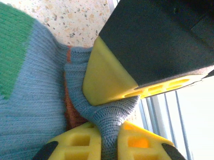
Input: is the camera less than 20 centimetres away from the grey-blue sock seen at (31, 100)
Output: yes
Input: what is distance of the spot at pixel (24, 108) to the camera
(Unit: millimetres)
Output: 82
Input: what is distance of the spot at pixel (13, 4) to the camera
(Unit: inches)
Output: 3.5
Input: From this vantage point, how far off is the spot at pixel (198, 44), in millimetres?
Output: 49
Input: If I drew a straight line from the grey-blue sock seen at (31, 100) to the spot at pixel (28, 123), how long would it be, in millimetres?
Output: 14
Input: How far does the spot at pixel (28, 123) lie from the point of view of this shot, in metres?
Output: 0.082
